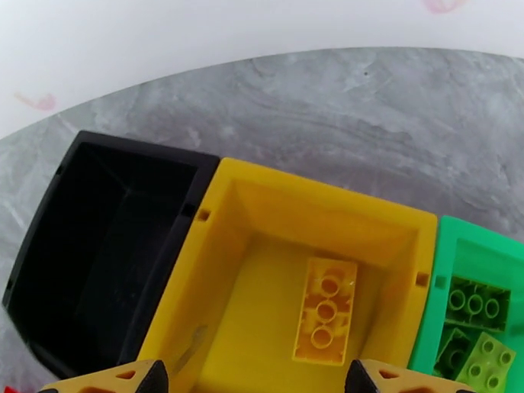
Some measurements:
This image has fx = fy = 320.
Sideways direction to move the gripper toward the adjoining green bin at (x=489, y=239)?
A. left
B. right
B. right

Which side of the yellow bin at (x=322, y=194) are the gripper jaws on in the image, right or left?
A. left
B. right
A. left

